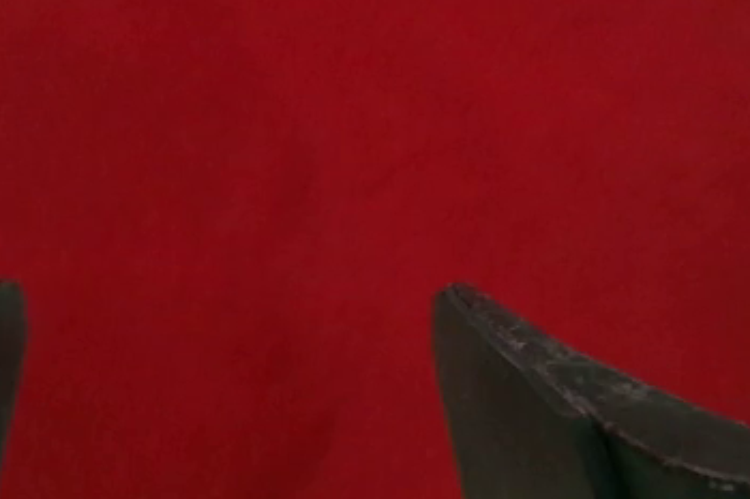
[INFO] gripper advance to level with the red cloth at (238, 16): 14 cm.
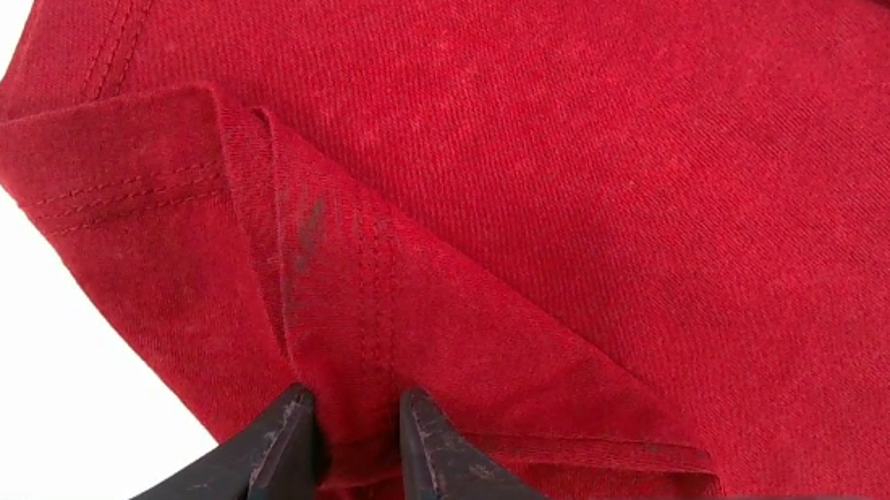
[INFO] gripper advance to level with the red cloth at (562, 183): 3 cm.
